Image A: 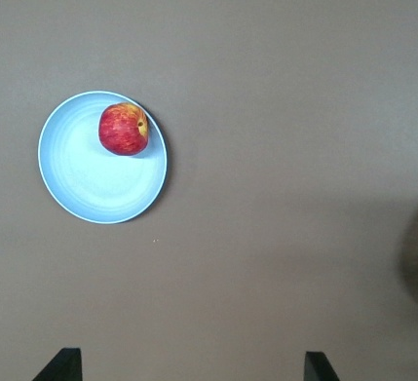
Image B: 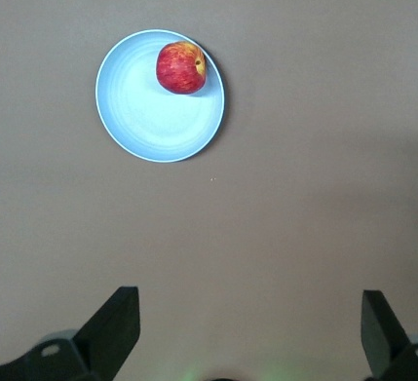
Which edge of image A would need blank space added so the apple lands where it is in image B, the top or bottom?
Bottom
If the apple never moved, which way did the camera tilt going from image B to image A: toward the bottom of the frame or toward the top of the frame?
Toward the top of the frame
